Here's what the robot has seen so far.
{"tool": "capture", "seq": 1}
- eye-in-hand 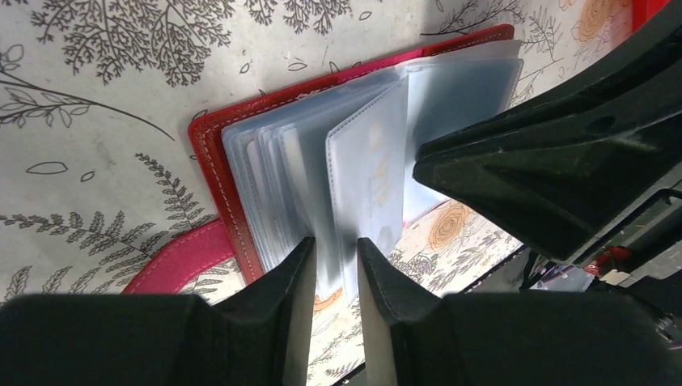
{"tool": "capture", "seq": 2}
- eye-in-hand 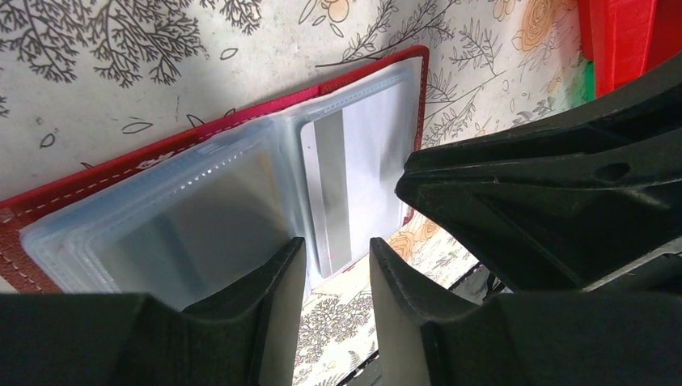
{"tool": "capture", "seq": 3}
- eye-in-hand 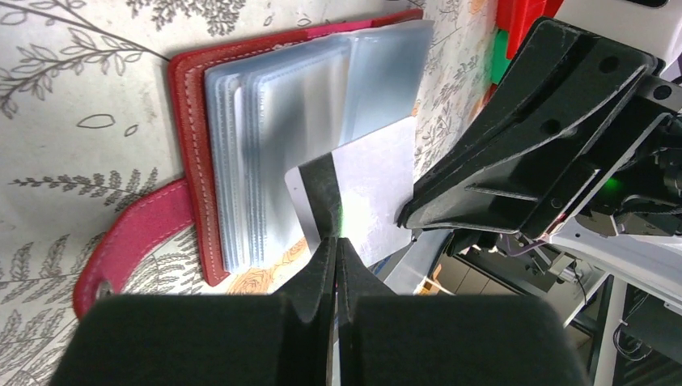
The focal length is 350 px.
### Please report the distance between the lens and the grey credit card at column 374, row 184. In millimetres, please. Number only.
148

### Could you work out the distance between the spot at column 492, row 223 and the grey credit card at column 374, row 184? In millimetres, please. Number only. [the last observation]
85

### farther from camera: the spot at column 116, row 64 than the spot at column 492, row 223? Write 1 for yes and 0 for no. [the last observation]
0

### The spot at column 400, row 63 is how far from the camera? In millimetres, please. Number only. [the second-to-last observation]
145

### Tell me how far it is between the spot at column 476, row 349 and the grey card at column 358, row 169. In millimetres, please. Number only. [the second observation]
115

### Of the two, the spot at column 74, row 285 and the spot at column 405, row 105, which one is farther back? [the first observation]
spot at column 405, row 105

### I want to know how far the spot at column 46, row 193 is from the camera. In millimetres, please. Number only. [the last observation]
88

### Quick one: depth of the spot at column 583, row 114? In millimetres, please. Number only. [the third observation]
151

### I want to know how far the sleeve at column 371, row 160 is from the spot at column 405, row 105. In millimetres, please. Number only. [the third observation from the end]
32

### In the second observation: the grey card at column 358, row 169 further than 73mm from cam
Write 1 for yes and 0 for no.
1

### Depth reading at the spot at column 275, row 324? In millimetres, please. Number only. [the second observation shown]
83

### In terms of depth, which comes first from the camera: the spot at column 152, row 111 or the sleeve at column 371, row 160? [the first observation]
spot at column 152, row 111

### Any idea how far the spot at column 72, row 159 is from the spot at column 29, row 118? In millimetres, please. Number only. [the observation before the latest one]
13

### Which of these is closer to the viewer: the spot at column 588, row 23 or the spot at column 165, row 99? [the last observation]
spot at column 165, row 99

